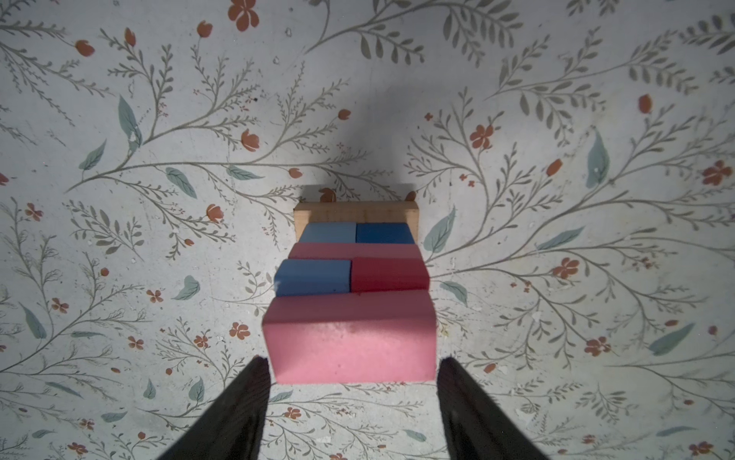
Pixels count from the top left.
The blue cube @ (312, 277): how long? I make the blue cube @ (312, 277) about 3.0 centimeters.
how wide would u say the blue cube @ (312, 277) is Roughly 1.4 centimeters.
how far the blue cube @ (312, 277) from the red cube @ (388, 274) That's roughly 2.9 centimeters.
